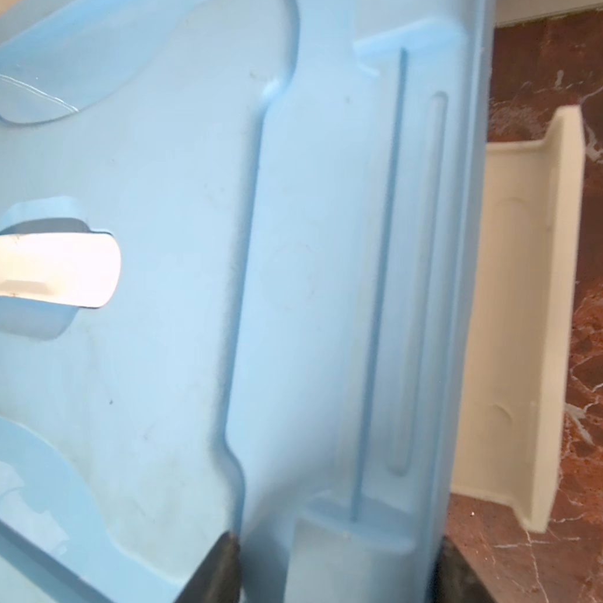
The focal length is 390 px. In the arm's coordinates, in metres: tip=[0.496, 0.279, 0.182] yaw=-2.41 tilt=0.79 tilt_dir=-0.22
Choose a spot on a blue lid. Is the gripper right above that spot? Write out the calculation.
Blue lid: at (244, 122)
Going straight down, the gripper lands at: (324, 551)
Offset right in the picture: about -0.020 m
Offset up in the picture: about 0.105 m
Picture right, in the arm's axes = (cos(yaw), sin(yaw)) = (cos(-2.41), sin(-2.41)) = (-0.744, -0.668)
Picture up, in the arm's axes = (-sin(yaw), cos(yaw)) = (0.668, -0.744)
Move = offset right * picture right + offset up * picture up = -0.020 * (-0.744, -0.668) + 0.105 * (0.668, -0.744) = (0.085, -0.065) m
Target = tip + move = (0.496, 0.279) + (0.085, -0.065) = (0.581, 0.214) m
Length of the move = sqrt(0.085^2 + (-0.065)^2) = 0.107 m
Lined up (within 0.02 m)? 0.107 >= 0.02, so no
